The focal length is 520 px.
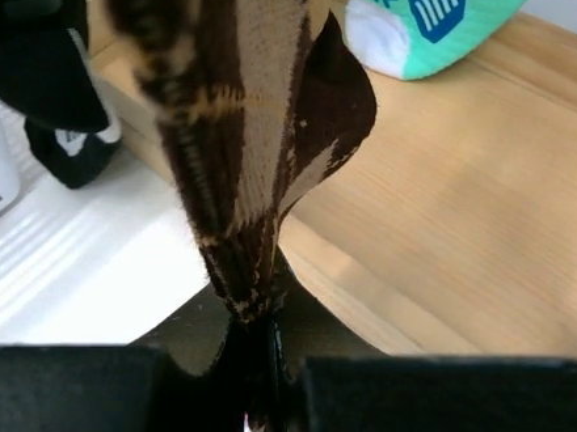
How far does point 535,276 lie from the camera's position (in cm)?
30.0

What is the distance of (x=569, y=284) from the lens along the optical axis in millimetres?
297

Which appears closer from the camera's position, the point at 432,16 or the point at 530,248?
the point at 530,248

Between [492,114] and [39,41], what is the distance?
0.29 m

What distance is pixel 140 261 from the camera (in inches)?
12.94

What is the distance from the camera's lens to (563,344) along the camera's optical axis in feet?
0.92

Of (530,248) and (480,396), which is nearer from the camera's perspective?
(480,396)

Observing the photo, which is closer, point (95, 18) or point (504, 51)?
point (504, 51)

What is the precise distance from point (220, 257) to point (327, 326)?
0.03m

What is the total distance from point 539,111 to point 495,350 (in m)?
0.17

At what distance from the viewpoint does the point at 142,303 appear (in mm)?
314

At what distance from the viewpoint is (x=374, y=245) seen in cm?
31.8

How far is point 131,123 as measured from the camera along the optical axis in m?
0.33

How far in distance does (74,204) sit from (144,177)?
52 mm

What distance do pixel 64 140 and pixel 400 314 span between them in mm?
242

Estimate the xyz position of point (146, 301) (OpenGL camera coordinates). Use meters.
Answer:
(-0.087, -0.052, -0.314)

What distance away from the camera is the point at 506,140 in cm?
34.8

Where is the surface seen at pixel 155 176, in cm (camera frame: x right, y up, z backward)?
(-9.5, 2.9, -36.1)

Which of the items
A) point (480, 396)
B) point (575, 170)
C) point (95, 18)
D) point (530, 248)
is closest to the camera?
point (480, 396)

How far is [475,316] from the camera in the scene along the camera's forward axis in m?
0.29

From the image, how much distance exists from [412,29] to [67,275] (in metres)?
0.29

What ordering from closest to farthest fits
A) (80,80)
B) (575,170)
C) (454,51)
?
(80,80), (575,170), (454,51)

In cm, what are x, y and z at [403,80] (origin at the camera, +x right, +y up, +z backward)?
(8.6, 10.1, -38.1)
